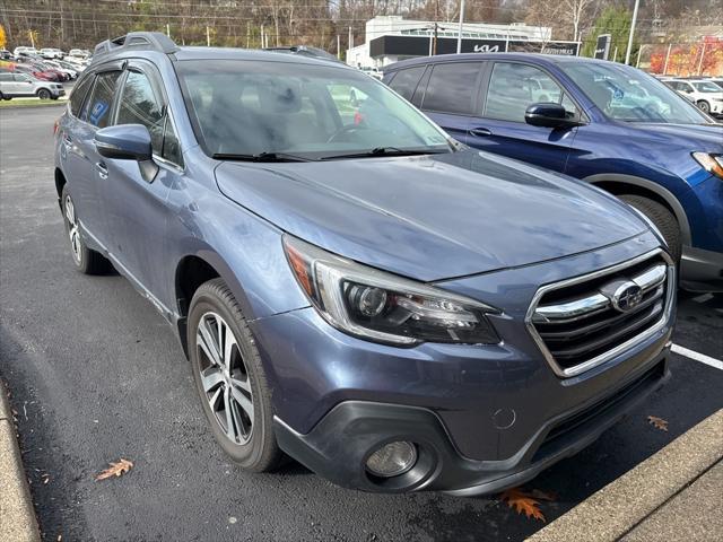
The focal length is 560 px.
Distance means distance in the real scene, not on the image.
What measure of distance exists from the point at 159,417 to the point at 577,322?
2.07 meters

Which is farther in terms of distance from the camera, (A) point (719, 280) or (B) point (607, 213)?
(A) point (719, 280)

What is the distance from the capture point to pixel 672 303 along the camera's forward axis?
2428mm

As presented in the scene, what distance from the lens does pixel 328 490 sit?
234 centimetres

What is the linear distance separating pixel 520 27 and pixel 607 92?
73529mm

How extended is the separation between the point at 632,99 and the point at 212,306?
4.19 meters

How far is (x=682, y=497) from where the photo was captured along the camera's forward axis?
2.20 m

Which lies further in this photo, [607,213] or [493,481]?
[607,213]

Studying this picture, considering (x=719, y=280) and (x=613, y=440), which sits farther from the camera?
(x=719, y=280)

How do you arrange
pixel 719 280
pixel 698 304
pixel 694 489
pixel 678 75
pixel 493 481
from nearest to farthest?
1. pixel 493 481
2. pixel 694 489
3. pixel 719 280
4. pixel 698 304
5. pixel 678 75

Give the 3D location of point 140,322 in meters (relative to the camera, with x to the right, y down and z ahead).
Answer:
(-1.54, 0.36, 3.90)

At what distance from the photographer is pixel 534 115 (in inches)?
177

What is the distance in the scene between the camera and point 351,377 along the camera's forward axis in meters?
1.70

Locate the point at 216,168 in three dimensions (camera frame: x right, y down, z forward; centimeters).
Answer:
(-63, -44, 243)

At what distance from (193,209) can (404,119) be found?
1629mm

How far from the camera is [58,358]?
3391 mm

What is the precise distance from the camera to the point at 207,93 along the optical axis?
2879 mm

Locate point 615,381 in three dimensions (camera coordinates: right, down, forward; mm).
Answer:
(933, 405, 2057)

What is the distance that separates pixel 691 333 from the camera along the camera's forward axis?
3936 millimetres

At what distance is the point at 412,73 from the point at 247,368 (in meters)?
4.94

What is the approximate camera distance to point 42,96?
116 feet

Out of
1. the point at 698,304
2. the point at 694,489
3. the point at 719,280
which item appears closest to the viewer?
the point at 694,489

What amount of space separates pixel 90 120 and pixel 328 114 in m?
1.98
